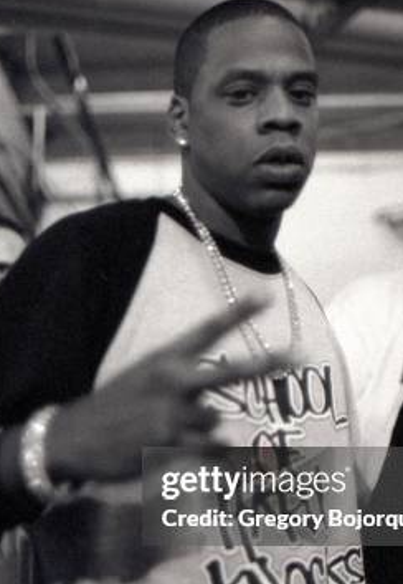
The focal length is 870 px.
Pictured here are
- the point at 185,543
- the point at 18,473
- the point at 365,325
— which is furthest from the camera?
the point at 365,325

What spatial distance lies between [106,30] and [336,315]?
57cm

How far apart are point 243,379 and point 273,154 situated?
249 millimetres

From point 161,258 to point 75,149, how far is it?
1092mm

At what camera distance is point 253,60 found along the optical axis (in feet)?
2.37

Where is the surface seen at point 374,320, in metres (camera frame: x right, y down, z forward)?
(0.23, 0.04, 1.17)

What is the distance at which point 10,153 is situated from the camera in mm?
1591

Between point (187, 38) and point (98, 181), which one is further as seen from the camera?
point (98, 181)

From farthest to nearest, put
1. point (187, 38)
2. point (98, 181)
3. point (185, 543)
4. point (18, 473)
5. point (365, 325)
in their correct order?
point (98, 181), point (365, 325), point (187, 38), point (185, 543), point (18, 473)

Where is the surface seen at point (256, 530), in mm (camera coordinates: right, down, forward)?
(44, 187, 676)

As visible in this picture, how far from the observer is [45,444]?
1.75 feet

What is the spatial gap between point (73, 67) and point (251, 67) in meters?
0.97

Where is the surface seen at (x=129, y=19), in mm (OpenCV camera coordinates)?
(-104, -394, 1277)

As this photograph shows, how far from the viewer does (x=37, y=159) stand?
1.68m

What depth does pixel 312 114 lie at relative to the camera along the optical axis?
0.75 m

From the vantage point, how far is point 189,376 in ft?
1.64

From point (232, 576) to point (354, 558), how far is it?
15 cm

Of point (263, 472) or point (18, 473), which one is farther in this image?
point (263, 472)

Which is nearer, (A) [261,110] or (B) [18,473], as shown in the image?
(B) [18,473]

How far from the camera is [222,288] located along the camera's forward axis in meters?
0.71

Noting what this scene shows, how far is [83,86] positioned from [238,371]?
1.25 meters

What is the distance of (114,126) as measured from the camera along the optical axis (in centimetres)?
160

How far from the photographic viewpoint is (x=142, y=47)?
1.59 m
